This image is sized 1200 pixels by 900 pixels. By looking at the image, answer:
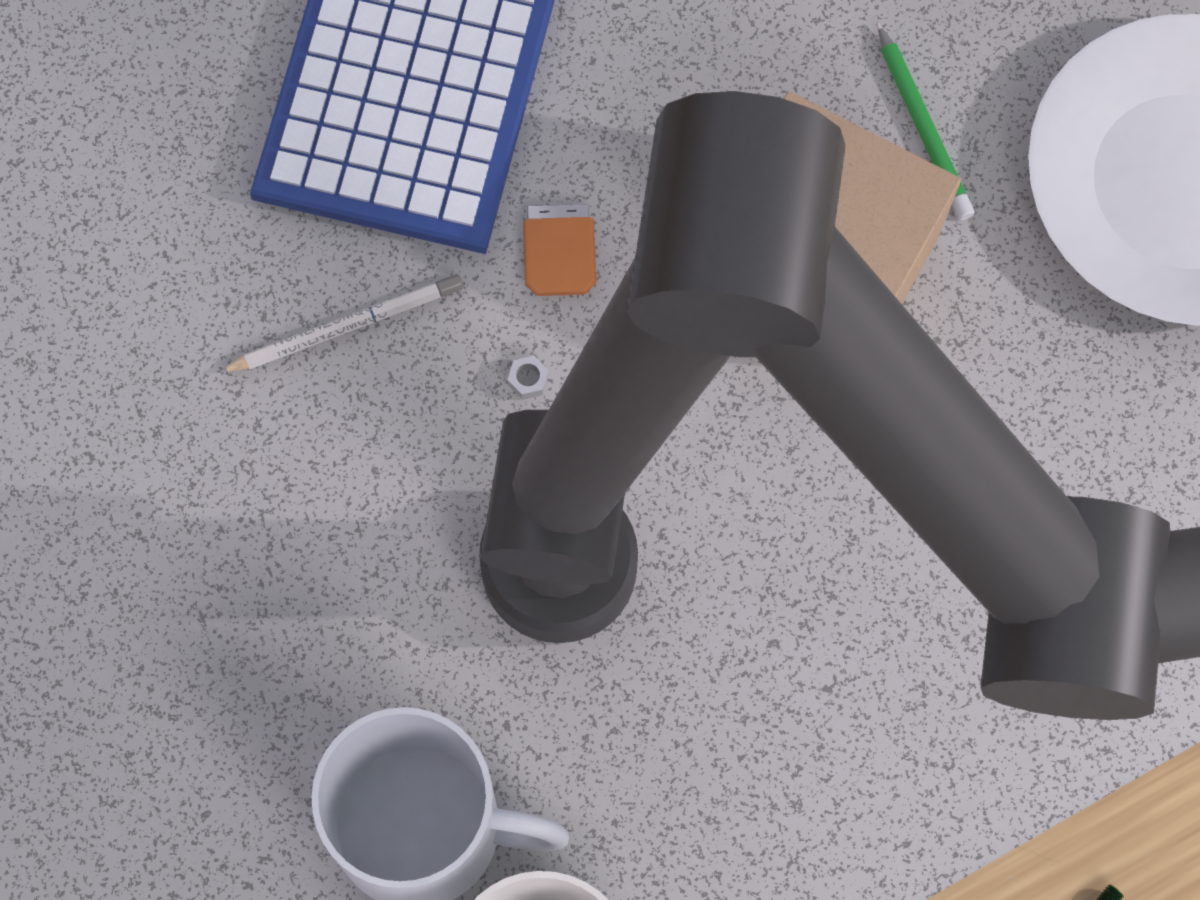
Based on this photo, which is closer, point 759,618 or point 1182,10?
point 759,618

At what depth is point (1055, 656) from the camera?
0.861 meters

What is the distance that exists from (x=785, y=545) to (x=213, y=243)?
346mm

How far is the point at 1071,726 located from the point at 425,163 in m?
0.449

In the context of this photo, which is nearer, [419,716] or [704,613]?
[419,716]

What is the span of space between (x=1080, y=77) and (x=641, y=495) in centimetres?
33.1

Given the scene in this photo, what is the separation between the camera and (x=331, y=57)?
4.464ft

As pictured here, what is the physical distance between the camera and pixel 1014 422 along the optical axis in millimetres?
1323

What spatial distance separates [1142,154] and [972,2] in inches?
5.01

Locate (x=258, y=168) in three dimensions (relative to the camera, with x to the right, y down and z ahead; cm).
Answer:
(-18.3, -15.1, 134.5)

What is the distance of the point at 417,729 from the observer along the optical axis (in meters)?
1.215

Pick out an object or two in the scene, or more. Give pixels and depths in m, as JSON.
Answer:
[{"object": "pencil", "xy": [347, 323], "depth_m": 1.326}, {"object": "mug", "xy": [415, 808], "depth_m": 1.261}]

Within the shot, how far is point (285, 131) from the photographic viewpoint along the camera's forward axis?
134.6cm

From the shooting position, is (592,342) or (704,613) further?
(704,613)

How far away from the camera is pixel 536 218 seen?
1344mm

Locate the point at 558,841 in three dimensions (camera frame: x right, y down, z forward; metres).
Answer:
(-0.020, 0.186, 1.190)

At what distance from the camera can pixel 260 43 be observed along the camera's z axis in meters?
1.379

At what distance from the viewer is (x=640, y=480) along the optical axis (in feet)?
4.307
